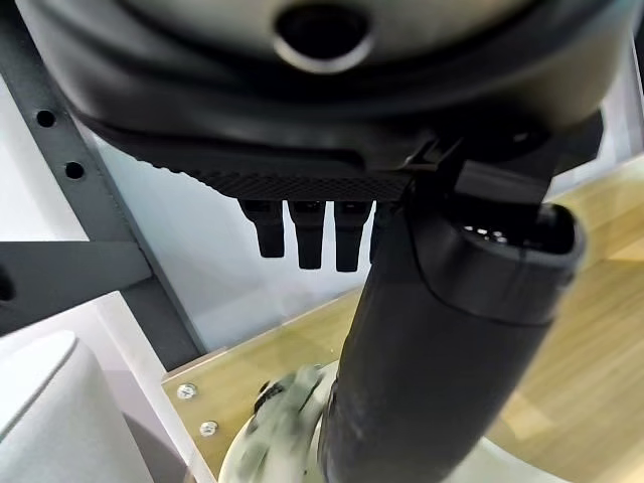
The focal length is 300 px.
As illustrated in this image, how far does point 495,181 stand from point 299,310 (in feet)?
0.738

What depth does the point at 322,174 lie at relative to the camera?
0.063 meters

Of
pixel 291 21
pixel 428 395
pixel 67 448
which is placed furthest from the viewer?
pixel 67 448

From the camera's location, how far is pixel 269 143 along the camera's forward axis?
0.054 m

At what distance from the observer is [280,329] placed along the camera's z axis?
22.1 centimetres

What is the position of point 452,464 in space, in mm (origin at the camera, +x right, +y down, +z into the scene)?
(30, 55, 79)

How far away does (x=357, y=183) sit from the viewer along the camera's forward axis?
7.4 cm

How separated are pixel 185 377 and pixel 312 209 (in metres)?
0.170

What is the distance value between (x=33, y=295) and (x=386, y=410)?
0.385 feet

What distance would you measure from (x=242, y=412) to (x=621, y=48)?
0.257m

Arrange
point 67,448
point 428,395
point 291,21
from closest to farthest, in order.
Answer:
point 291,21 → point 428,395 → point 67,448

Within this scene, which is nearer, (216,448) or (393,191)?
(393,191)

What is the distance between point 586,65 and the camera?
44 mm

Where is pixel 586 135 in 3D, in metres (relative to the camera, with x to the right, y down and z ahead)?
(0.044, -0.020, 0.053)

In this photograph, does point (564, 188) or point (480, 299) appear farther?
point (564, 188)

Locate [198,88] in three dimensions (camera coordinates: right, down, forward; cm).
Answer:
(-2.0, -2.5, 4.6)

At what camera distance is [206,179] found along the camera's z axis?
0.075 meters

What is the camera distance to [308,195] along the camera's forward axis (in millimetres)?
85

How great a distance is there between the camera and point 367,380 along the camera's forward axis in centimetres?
7.5

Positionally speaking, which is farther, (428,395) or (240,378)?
(240,378)

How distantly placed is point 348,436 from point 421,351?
0.043 metres

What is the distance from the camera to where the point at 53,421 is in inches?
11.45

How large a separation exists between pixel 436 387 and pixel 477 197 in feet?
0.133
